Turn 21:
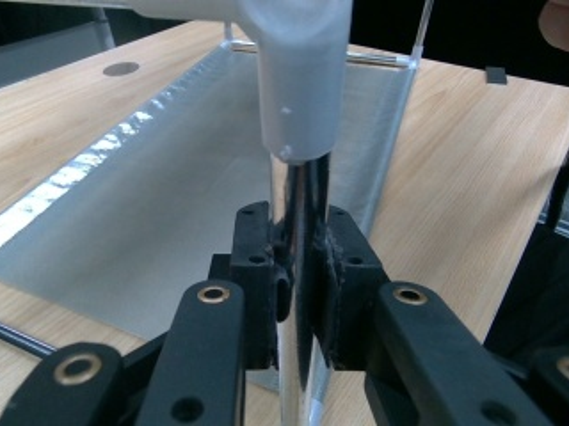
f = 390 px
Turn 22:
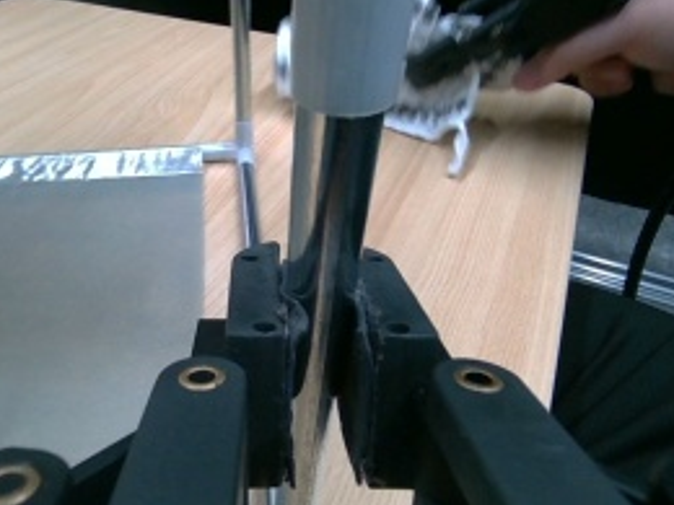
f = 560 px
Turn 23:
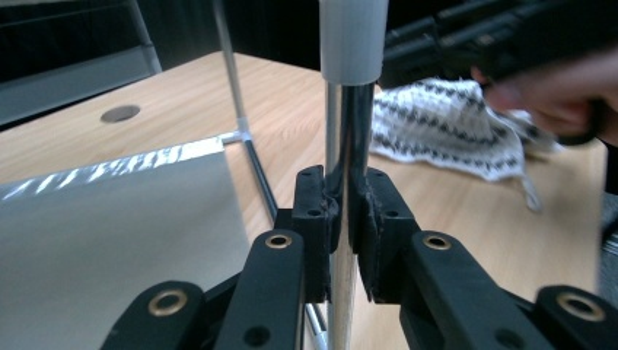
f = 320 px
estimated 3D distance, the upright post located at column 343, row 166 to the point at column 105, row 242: 23.9 cm
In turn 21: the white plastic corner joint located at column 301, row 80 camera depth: 6.4 cm
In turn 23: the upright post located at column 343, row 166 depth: 8.5 cm
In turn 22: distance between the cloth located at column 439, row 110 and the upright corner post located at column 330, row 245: 32.0 cm
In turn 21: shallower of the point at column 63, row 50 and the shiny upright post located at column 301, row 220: the shiny upright post located at column 301, row 220
